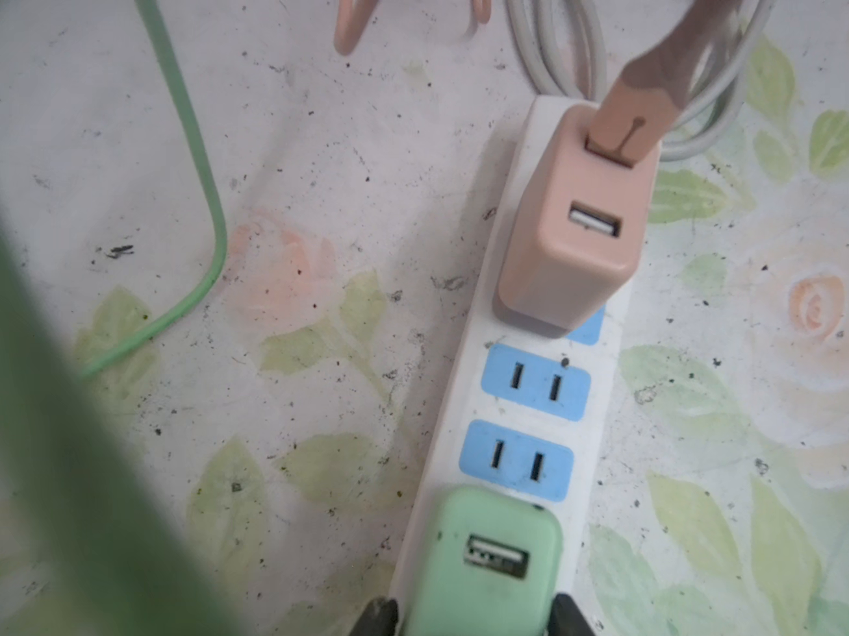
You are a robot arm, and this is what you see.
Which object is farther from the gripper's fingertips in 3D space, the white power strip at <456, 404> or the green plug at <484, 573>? the white power strip
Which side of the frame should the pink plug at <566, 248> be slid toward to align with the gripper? left
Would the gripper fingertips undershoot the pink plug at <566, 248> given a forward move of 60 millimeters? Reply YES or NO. NO
